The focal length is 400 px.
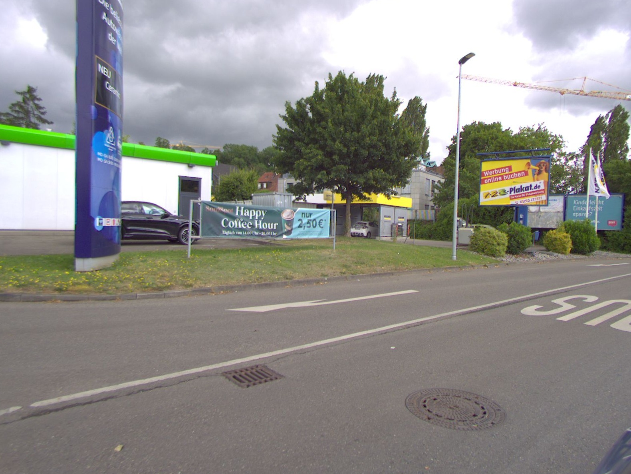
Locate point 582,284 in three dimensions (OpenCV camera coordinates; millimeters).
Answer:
(8199, 1385, 12045)

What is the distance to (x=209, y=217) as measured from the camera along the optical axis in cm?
1128

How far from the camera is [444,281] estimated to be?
37.1 ft

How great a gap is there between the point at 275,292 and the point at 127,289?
297 centimetres

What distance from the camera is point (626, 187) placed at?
29626 mm

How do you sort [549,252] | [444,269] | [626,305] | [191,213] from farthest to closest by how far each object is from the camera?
[549,252] → [444,269] → [191,213] → [626,305]

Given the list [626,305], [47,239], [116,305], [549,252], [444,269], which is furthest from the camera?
[549,252]

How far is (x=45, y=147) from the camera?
17235mm

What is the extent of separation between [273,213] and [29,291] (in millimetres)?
6958

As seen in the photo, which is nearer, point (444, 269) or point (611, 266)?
point (444, 269)

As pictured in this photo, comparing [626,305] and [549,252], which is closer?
[626,305]

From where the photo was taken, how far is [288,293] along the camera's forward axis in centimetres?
870

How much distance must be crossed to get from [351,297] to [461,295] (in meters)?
2.76

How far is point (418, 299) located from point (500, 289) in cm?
322

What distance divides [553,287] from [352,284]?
572cm

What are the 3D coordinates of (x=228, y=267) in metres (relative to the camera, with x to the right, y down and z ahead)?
(-2.23, 0.73, 10.22)

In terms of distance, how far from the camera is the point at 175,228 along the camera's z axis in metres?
15.7

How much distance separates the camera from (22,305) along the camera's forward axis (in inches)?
260

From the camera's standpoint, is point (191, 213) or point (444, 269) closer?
point (191, 213)

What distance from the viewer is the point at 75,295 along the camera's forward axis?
722cm

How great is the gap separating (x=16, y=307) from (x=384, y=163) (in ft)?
51.9

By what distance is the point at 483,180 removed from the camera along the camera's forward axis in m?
23.6

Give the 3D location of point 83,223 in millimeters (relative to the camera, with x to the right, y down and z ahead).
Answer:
(-5004, -282, 8611)
